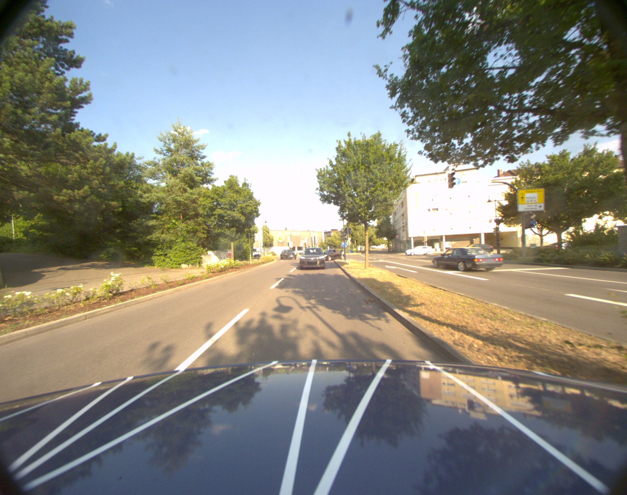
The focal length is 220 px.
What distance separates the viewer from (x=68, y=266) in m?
15.1

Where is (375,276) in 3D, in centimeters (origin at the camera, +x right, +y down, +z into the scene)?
(302, 135, 1103)

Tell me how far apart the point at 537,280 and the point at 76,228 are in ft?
105

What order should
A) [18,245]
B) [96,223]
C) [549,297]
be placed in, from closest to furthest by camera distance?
1. [549,297]
2. [96,223]
3. [18,245]

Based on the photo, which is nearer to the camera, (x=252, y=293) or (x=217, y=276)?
(x=252, y=293)

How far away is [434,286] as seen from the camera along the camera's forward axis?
344 inches

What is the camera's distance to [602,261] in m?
10.8

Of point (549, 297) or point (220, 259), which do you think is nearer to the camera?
point (549, 297)

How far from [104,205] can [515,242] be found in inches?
2123

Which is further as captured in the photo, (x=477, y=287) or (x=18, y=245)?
(x=18, y=245)

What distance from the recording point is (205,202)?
46.6 feet

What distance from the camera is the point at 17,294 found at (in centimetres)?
831

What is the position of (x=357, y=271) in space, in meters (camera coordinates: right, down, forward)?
(2.53, 1.30, 13.16)

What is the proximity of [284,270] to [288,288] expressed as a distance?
7878mm

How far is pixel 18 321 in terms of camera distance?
495 cm

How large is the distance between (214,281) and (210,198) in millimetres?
5794

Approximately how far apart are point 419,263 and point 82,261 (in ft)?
94.4

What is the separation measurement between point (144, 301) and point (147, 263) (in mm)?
13747

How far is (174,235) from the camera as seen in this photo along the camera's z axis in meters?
15.5

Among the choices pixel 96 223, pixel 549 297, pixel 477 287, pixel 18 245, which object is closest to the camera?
pixel 549 297

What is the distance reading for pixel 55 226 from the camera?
19.6 m

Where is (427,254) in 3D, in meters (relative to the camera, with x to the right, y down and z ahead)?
(17.99, 0.66, 35.10)

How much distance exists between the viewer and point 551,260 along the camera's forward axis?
550 inches
